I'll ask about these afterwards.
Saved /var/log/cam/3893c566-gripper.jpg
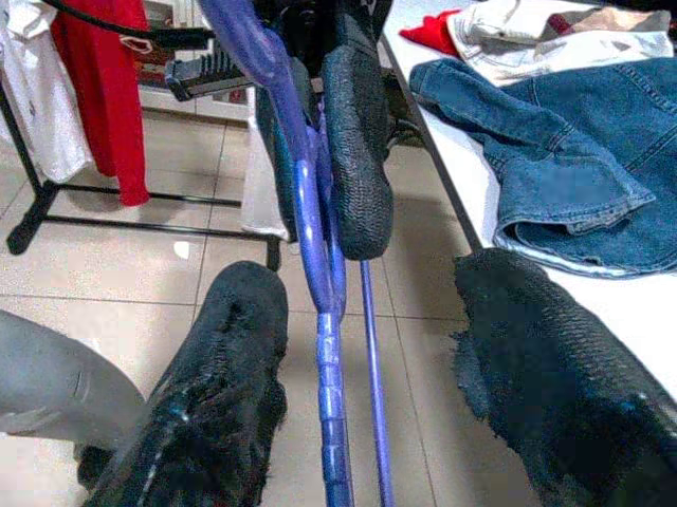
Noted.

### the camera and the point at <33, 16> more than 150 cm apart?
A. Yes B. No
B

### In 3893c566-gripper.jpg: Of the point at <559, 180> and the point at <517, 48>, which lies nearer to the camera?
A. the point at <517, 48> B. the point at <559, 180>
B

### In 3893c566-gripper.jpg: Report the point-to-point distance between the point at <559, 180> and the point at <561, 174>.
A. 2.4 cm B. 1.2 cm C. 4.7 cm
B

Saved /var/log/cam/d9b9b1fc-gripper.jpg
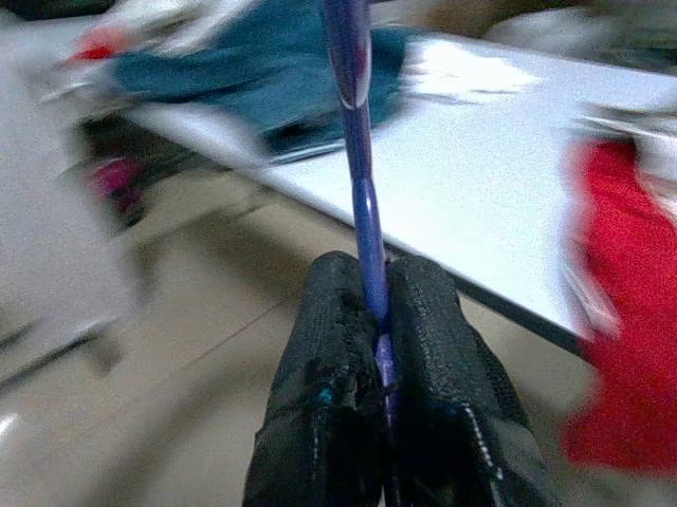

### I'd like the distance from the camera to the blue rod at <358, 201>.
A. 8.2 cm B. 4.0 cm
A

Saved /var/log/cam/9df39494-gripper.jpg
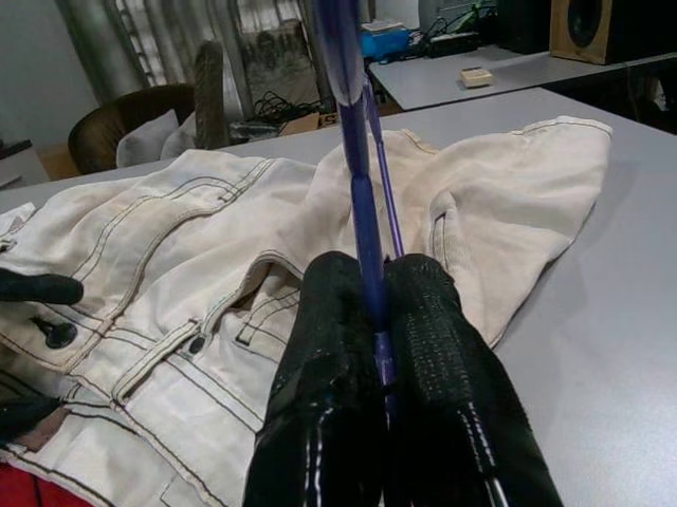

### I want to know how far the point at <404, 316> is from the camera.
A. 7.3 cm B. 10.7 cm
A

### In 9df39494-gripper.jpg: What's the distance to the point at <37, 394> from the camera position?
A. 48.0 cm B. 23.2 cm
B

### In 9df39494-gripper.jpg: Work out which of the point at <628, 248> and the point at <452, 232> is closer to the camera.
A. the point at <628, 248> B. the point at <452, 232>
B

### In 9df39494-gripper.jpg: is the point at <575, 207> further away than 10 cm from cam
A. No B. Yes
B

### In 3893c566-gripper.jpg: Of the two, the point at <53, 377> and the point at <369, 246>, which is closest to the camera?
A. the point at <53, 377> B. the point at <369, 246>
B

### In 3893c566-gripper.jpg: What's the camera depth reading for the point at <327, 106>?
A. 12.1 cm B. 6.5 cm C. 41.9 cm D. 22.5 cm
A

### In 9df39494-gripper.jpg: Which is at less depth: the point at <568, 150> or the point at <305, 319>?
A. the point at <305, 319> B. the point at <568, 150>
A

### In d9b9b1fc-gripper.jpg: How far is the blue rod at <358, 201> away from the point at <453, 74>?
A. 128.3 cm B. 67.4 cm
B

